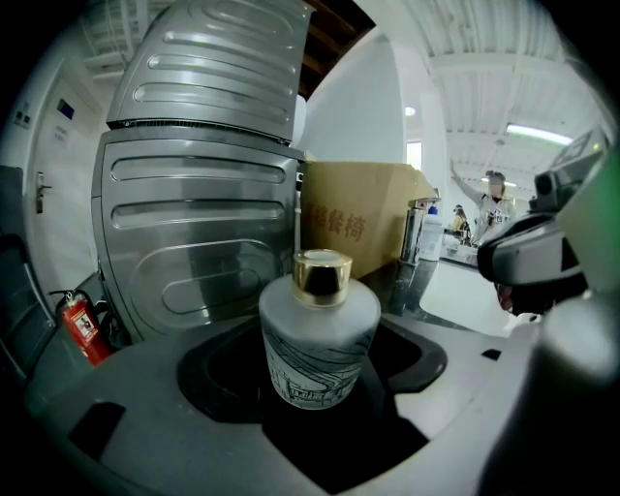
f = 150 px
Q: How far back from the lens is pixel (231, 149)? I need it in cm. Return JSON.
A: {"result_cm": 26.7}
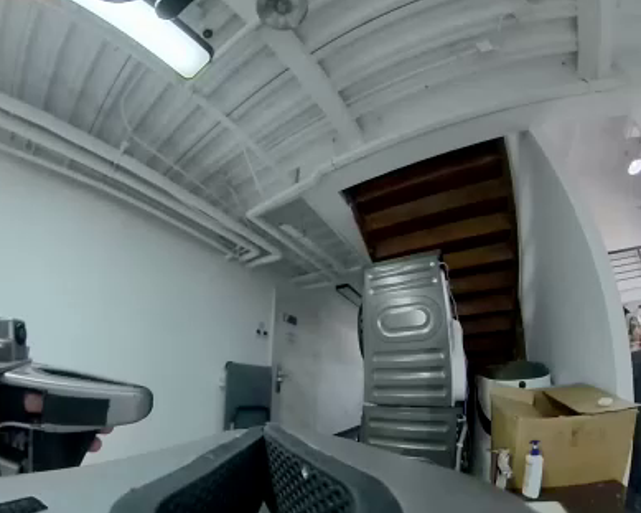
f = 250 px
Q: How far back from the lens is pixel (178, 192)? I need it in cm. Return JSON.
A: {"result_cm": 166.2}
